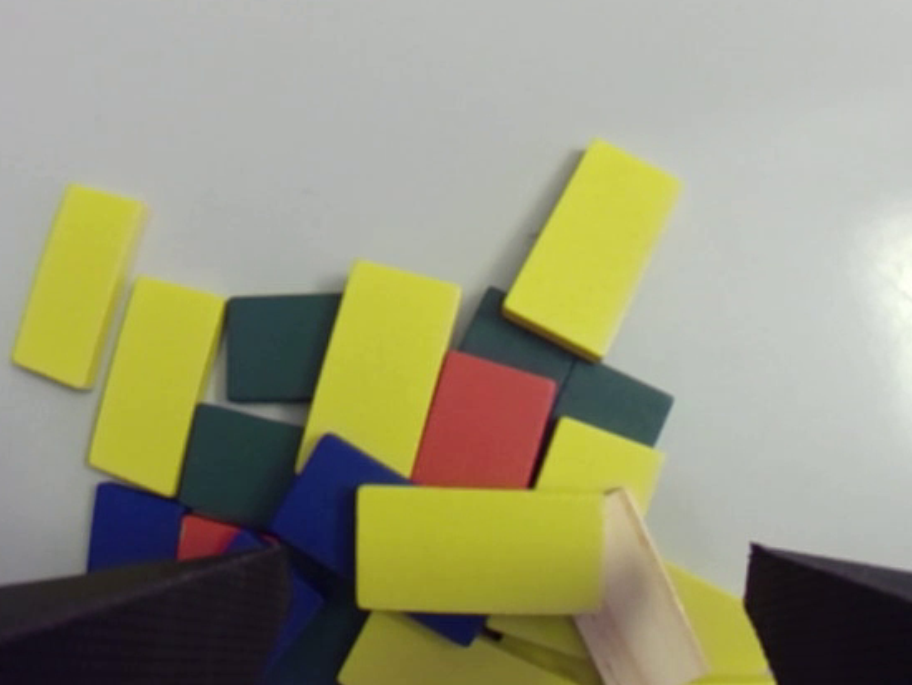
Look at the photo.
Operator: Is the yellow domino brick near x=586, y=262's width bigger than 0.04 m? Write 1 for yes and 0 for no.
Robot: 0
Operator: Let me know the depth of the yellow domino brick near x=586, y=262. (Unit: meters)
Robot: 0.14
